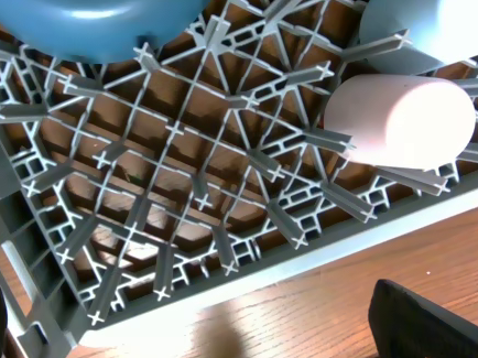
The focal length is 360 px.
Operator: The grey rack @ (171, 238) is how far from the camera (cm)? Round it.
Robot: Close to 34 centimeters.
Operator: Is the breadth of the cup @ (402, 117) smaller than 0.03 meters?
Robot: no
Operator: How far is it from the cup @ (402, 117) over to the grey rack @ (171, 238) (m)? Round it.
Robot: The distance is about 0.21 meters.
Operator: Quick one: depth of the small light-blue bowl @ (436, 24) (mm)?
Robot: Its depth is about 217 millimeters.
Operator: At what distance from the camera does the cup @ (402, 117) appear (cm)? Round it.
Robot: The camera is 22 centimeters from the cup @ (402, 117).
